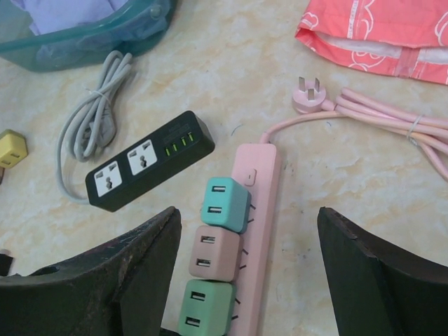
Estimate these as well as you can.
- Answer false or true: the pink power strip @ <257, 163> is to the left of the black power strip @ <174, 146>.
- false
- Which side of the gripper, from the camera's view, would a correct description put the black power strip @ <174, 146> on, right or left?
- left
